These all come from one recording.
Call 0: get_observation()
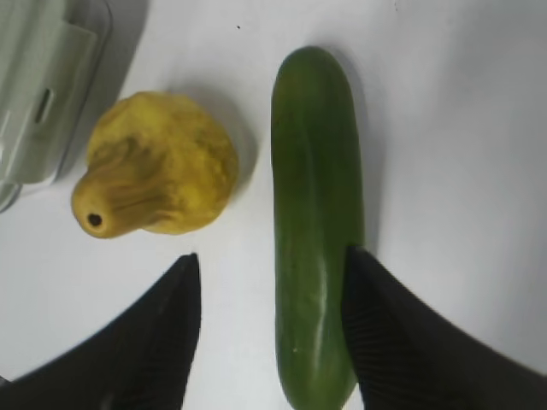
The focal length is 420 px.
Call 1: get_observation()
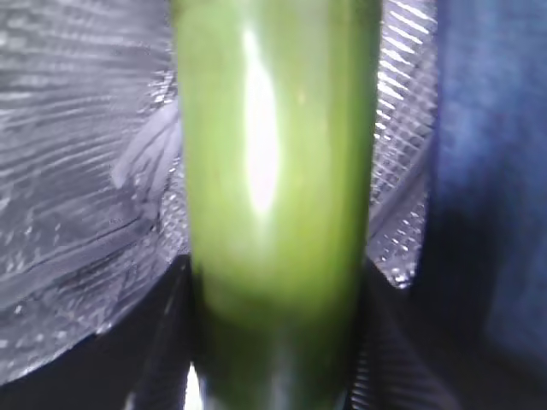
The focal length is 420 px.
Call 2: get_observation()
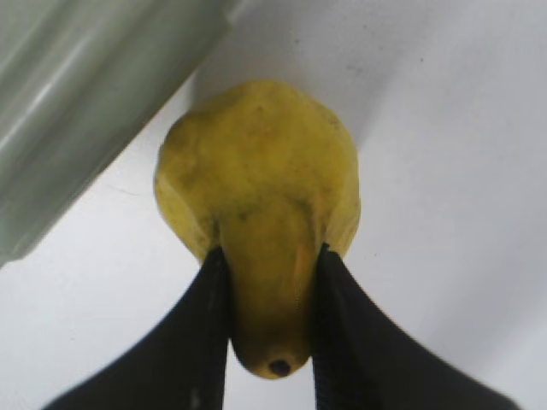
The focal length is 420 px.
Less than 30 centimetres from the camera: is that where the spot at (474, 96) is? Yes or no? yes
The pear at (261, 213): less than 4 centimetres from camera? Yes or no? no
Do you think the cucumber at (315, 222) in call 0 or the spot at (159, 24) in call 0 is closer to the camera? the cucumber at (315, 222) in call 0
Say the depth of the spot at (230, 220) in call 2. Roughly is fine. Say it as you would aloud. ten centimetres
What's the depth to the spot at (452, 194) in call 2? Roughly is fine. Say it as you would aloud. nineteen centimetres
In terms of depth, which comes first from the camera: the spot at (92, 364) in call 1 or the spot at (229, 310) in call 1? the spot at (92, 364) in call 1
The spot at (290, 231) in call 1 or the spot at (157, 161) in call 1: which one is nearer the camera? the spot at (290, 231) in call 1
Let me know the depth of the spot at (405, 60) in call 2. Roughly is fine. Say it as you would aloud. sixteen centimetres
